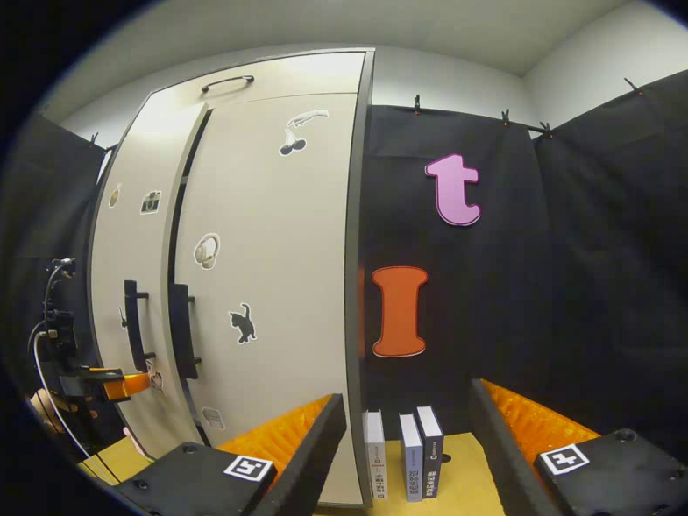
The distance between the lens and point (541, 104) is 123.1 cm.
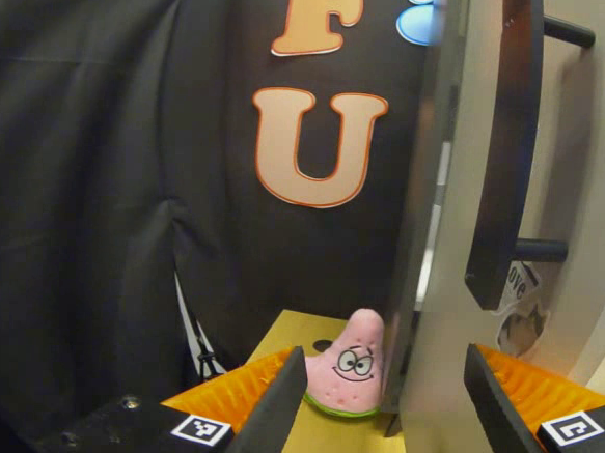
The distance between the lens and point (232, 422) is 8.6 cm.
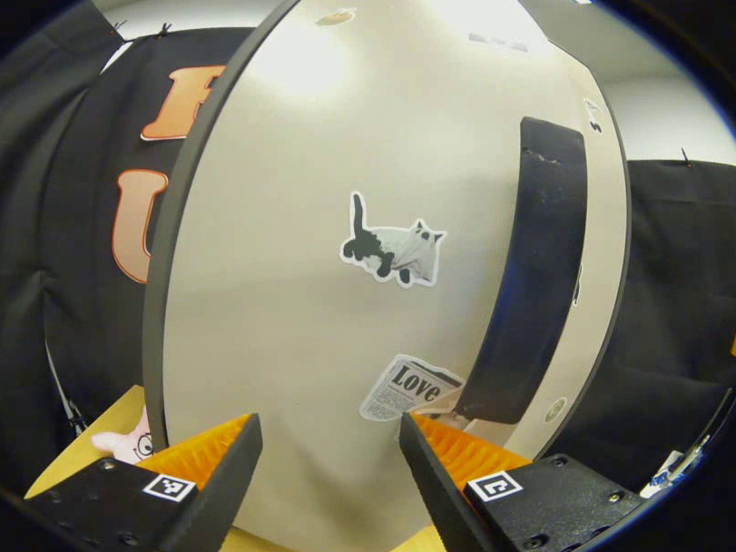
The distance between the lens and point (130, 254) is 53.5 cm.
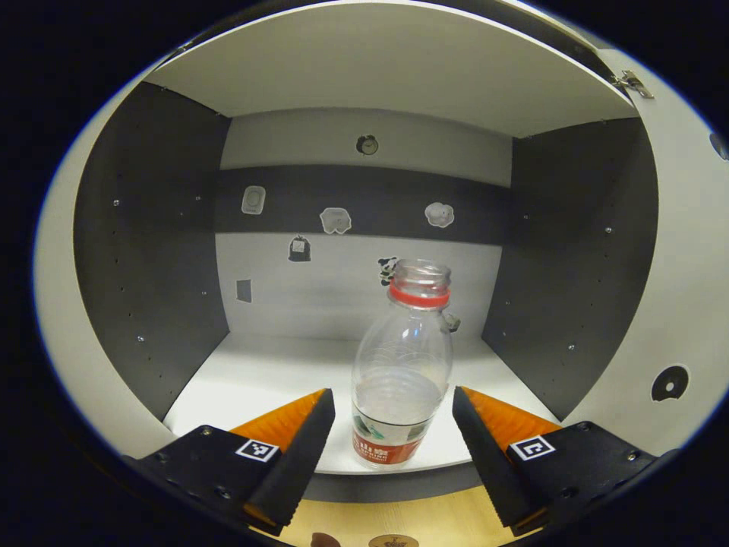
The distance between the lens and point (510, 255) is 35.7 cm.
